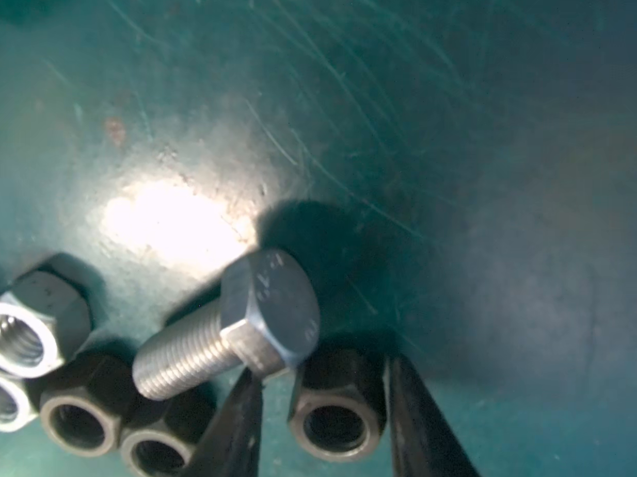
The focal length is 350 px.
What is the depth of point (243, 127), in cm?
8.0
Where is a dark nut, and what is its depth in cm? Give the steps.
Location: (337, 417)
Edge pixels: (292, 397), (385, 413)
Size in pixels = √((385 - 292)² + (413 - 397)²) = 94 px
Actual size ≈ 2.4 cm
Distance from the camera = focal length × actual size / size in pixels = 350 × 2.4 / 94 = 8.9 cm
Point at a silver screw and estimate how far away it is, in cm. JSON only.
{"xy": [255, 327], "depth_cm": 7.0}
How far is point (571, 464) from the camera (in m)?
0.10
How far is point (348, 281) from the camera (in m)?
0.09
